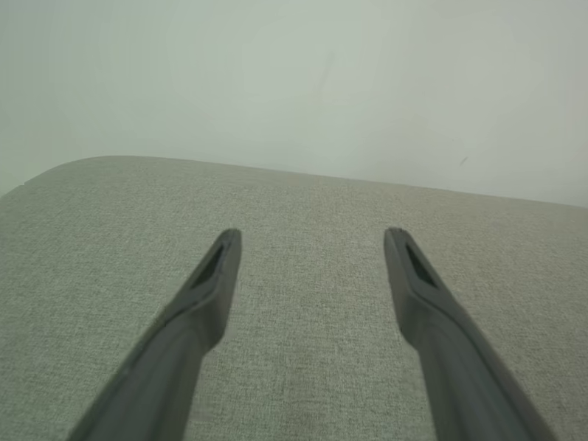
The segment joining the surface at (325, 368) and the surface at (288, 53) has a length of 0.460 m.
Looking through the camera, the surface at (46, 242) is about 0.294 m away.
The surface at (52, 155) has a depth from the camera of 0.612 m.
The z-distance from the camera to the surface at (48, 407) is 0.188 m.
